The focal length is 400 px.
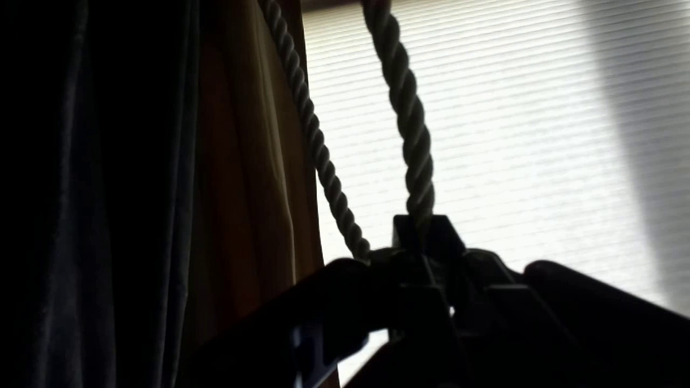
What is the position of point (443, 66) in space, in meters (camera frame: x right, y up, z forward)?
(0.211, 0.287, 0.875)

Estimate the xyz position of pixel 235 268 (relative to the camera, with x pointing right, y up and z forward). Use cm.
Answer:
(-20.6, -13.2, 71.9)

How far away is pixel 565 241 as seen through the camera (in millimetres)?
816

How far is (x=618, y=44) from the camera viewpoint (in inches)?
33.54

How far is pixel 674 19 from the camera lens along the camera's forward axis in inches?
33.42

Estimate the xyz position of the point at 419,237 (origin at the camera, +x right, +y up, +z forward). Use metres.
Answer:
(0.026, -0.016, 0.146)

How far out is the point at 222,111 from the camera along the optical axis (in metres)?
0.689

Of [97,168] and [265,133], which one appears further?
[265,133]

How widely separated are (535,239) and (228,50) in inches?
27.42

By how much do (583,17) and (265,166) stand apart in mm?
760

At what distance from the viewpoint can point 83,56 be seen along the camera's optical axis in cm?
28.2

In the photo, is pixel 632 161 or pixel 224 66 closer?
pixel 224 66

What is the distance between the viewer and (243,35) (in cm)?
67.5

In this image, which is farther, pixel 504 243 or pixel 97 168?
pixel 504 243

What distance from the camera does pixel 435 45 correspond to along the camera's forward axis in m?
0.882

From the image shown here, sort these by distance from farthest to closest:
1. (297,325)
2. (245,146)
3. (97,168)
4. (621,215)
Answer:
(621,215) > (245,146) > (97,168) > (297,325)

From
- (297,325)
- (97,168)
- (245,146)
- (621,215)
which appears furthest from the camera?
(621,215)

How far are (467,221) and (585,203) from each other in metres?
0.245

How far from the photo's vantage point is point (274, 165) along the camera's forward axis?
70.8cm

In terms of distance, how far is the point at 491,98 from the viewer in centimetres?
85.9

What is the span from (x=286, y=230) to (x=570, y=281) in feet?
2.027

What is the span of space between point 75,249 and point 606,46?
1.010m

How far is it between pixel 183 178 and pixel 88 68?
116 millimetres
